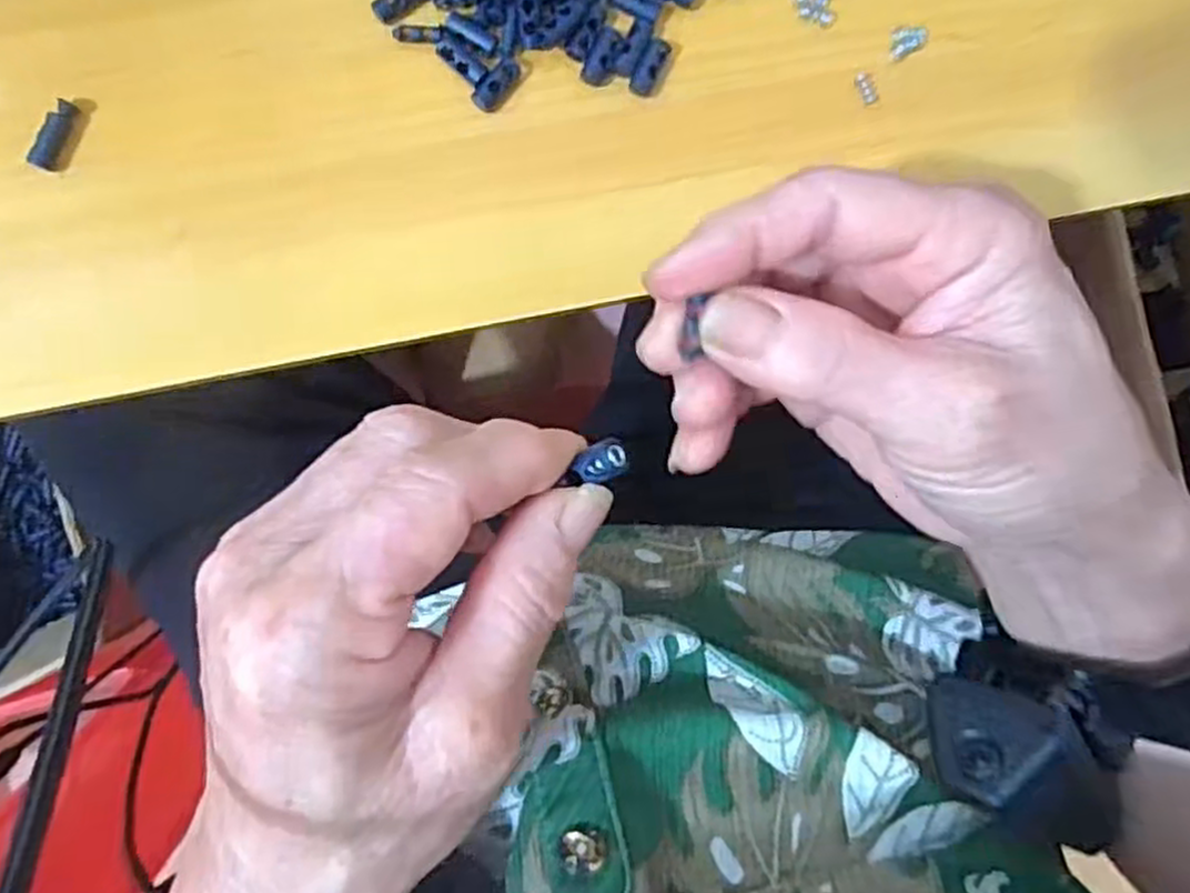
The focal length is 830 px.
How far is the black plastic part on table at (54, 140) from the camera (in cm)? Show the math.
Edges: (73, 100), (39, 170)
True size ≈ 2.5 cm
Size in pixels = √((73 - 39)² + (170 - 100)²) = 78 px
Depth = focal length · true size / size in pixels = 830 · 2.5 / 78 = 26.6 cm
